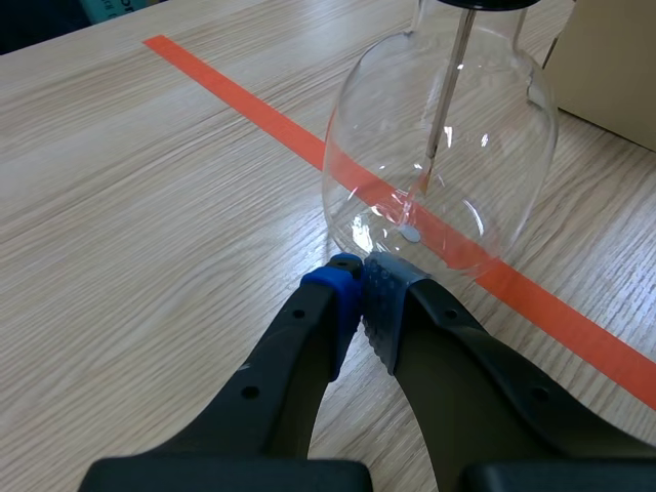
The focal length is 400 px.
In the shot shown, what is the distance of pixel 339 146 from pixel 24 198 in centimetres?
19.6

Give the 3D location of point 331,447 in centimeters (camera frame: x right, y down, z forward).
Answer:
(0.0, 7.2, 15.0)

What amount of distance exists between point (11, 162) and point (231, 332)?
19.6cm

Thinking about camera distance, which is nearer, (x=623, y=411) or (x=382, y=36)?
(x=623, y=411)

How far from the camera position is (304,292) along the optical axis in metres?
0.101

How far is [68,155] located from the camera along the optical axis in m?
0.254

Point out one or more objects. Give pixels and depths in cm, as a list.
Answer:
- rod [441, 114]: 13.7 cm

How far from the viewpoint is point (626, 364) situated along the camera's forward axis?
0.548 ft

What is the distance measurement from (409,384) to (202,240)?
144 millimetres

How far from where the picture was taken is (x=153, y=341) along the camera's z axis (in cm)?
17.7

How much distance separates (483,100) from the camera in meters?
0.135

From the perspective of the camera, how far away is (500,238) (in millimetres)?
183

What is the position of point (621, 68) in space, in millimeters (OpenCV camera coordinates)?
(172, -111, 236)

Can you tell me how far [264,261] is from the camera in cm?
20.2

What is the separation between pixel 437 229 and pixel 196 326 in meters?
0.114

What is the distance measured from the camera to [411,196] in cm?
15.7

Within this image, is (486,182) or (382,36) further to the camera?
(382,36)

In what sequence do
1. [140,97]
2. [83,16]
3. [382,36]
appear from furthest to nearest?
1. [83,16]
2. [382,36]
3. [140,97]
